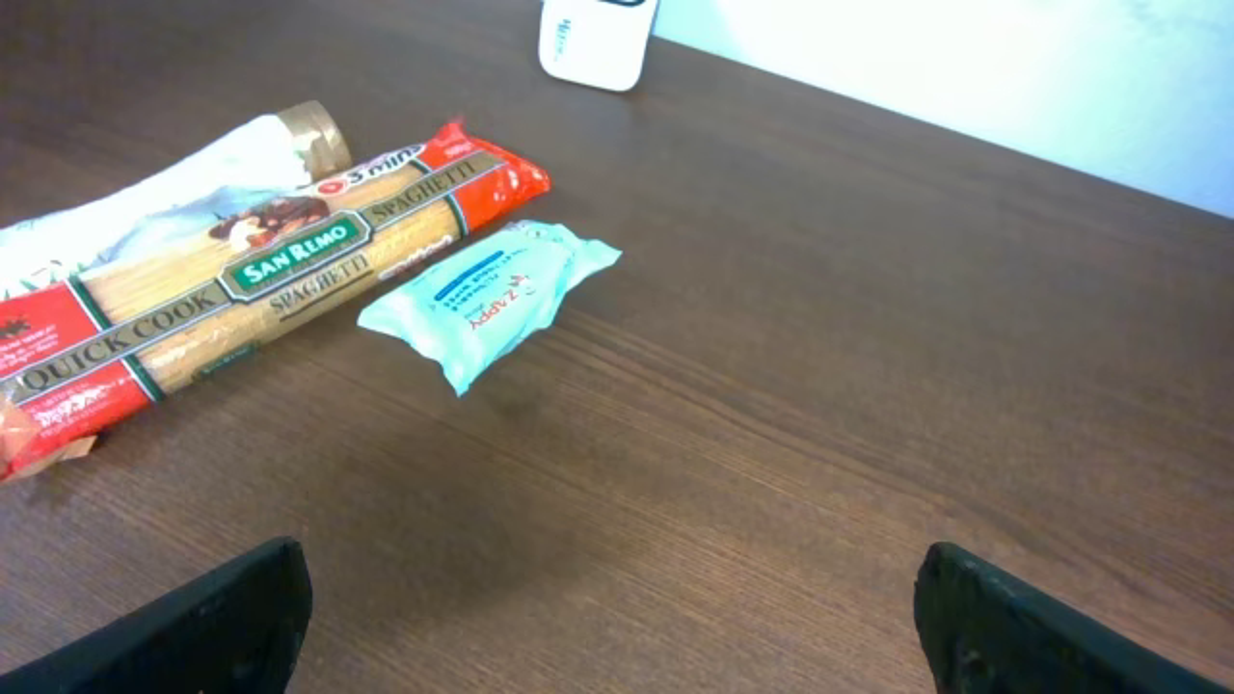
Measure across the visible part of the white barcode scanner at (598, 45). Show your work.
True size ≈ 9.1 cm
Edge pixels: (540, 45), (646, 45)
Size in the image = 646 - 540 = 106 px
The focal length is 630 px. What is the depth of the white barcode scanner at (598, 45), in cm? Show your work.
Depth = focal length × true size / size in the image = 630 × 9.1 / 106 = 54.1 cm
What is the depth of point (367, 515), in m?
0.280
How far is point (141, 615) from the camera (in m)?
0.067
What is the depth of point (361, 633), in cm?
24.9
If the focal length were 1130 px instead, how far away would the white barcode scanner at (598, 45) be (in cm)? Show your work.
Depth = focal length × true size / size in the image = 1130 × 9.1 / 106 = 97.0 cm
